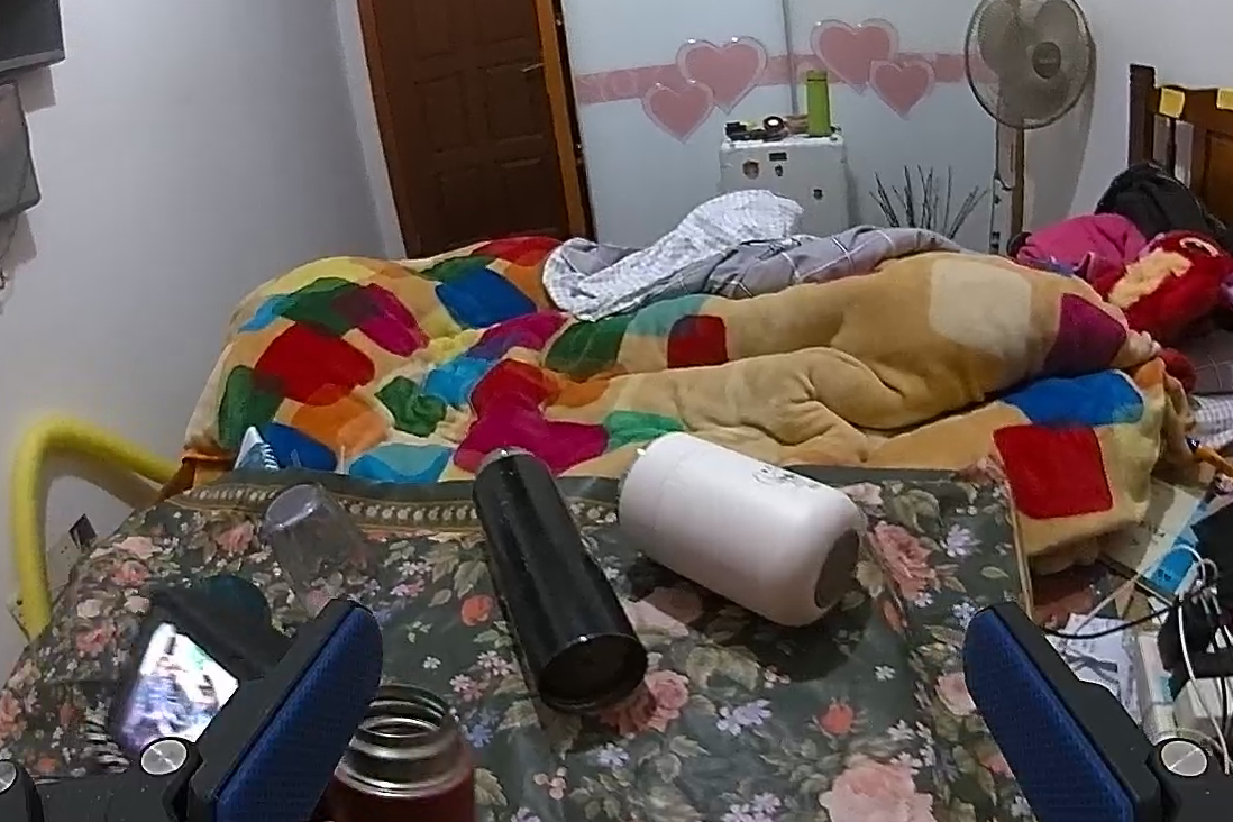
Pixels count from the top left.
The real-world length of the white bottle comes to approximately 0.15 m.
The span of the white bottle from edge to edge is 0.08 m.
Relative to the camera, the colourful quilt near (x=366, y=370) sits at a depth of 0.89 m.
The distance from the camera to the white bottle is 0.37 m.
